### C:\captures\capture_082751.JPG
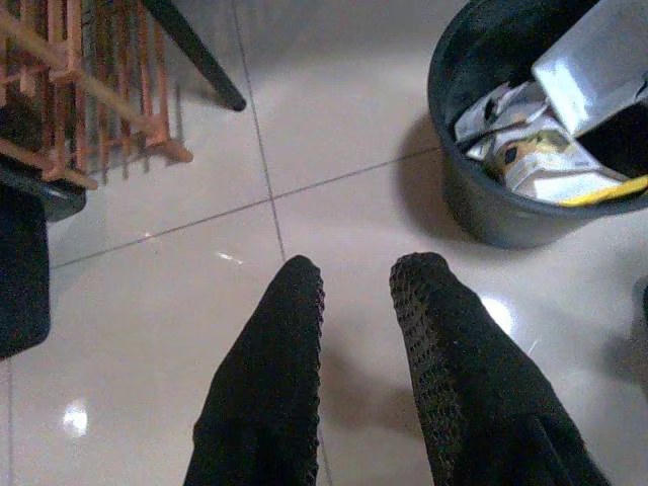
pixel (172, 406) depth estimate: 63 centimeters.
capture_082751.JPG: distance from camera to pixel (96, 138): 72 centimeters.
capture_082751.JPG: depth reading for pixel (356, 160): 65 centimeters.
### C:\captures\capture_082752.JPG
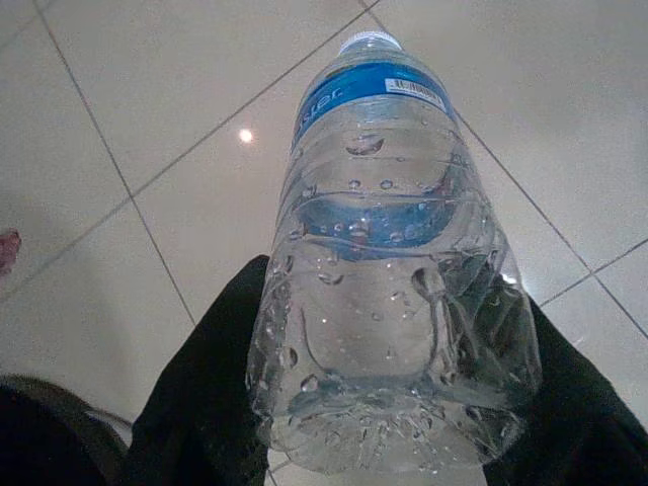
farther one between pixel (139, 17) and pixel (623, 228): Pixel (139, 17).
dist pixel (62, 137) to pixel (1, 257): 29 centimeters.
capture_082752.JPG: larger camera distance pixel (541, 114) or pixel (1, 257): Pixel (1, 257).
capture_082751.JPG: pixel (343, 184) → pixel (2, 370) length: 67 centimeters.
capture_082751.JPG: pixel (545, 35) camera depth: 47 centimeters.
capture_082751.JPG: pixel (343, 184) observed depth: 65 centimeters.
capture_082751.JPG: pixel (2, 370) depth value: 71 centimeters.
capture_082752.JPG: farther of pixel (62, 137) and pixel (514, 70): Pixel (62, 137).
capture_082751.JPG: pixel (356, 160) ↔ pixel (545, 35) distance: 29 centimeters.
